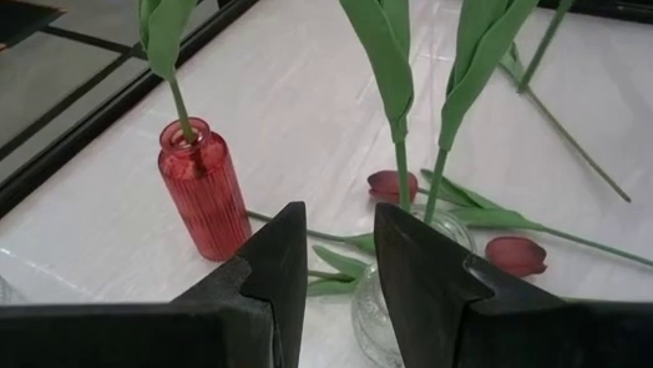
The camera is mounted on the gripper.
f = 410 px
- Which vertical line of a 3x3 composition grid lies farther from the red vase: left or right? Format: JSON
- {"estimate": "right"}
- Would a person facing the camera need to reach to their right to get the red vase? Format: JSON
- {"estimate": "yes"}
